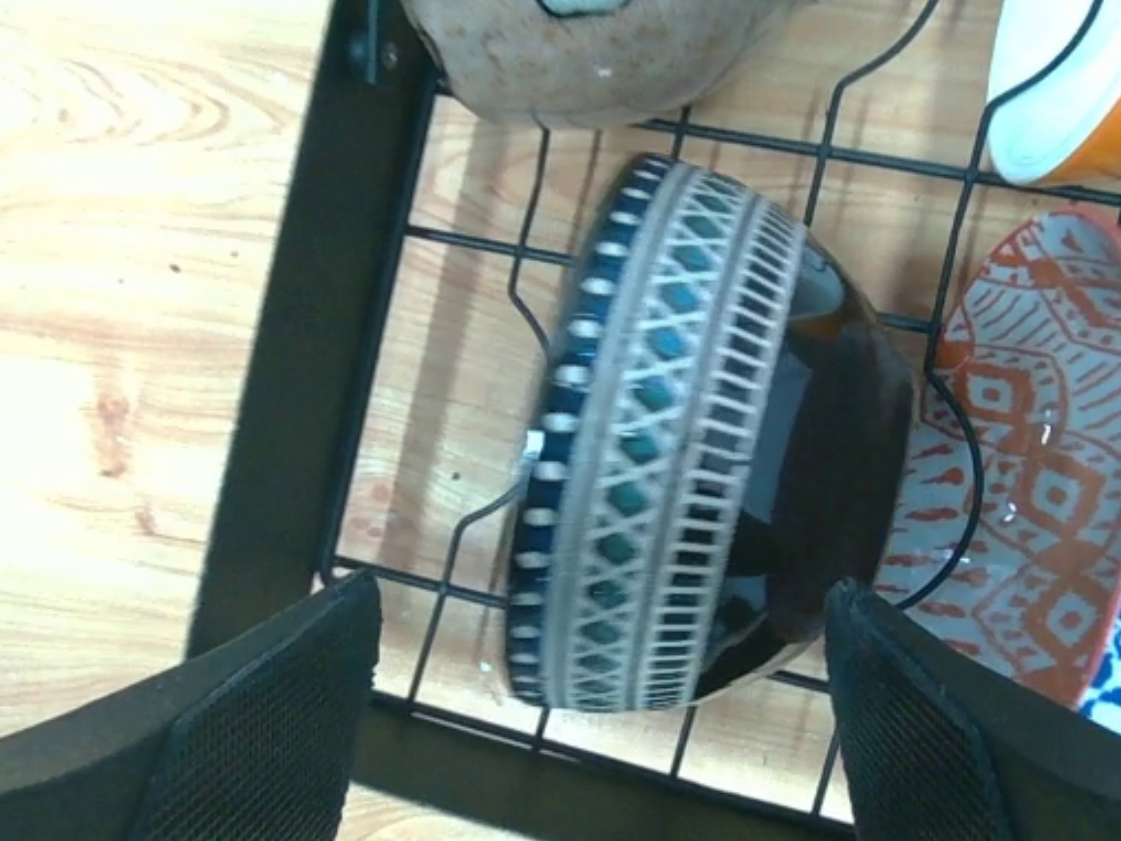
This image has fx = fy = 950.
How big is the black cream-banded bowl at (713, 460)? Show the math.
Physical span: about 9.1 cm
Edge pixels: (662, 706), (769, 201)
Apparent span = sqrt((769 - 662)^2 + (706 - 201)^2) = 516 px
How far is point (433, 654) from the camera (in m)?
0.27
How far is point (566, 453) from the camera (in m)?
0.14
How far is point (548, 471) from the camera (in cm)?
14.6
